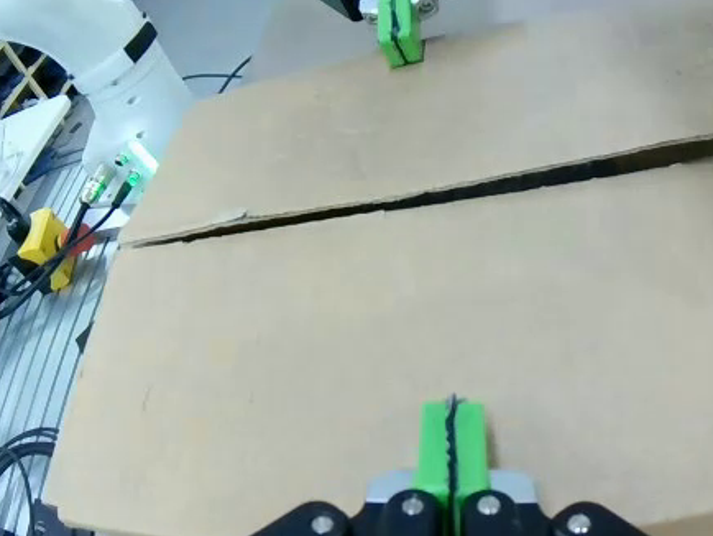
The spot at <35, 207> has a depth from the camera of 33.1 in.
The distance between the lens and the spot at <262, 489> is 6.7 in.
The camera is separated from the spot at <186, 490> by 7.1 in.
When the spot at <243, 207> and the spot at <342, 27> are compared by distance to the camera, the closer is the spot at <243, 207>.
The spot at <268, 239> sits 9.4 in from the camera.
